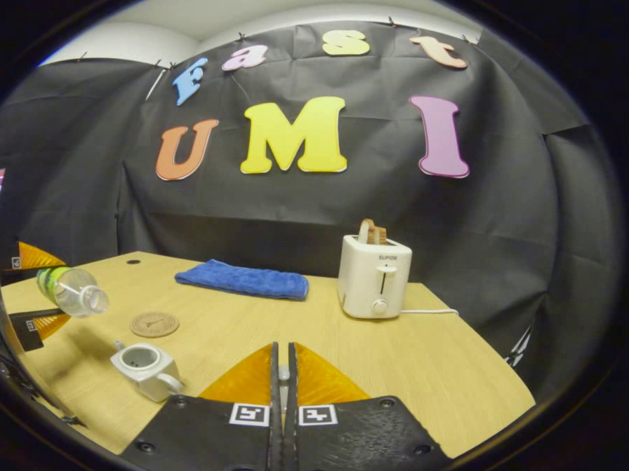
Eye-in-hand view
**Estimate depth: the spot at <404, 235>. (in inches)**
24.3

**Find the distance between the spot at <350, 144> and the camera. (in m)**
0.612

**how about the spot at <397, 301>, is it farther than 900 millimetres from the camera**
nope

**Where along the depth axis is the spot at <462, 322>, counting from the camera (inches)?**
15.6

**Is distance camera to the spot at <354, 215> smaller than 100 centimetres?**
yep

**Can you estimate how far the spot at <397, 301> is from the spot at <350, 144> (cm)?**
50.1

